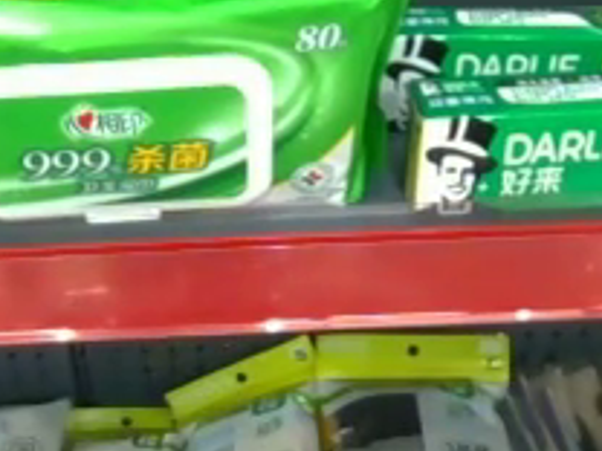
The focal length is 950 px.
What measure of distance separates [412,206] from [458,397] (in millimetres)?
430

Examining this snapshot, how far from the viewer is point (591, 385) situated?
0.91 meters

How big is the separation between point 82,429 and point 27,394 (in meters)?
0.06

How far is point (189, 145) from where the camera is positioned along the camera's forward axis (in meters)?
0.35

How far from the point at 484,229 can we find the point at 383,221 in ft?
0.14

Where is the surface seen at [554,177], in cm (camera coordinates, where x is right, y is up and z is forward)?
(10.5, 1.9, 40.9)

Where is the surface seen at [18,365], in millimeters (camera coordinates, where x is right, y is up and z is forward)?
(-247, -122, 806)

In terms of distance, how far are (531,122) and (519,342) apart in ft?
1.76

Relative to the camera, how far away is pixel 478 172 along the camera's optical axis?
39.9cm

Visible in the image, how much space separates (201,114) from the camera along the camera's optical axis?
0.34 m

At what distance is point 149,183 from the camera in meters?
0.36

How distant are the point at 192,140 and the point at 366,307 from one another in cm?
11.0

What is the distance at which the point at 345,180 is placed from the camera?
1.292ft

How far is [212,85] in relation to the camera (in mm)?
334

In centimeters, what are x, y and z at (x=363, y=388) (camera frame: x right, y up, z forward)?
(5.2, -13.8, 79.2)

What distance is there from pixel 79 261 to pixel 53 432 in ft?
1.48

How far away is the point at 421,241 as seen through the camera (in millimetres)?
402

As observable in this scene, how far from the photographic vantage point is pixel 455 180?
39.9 cm
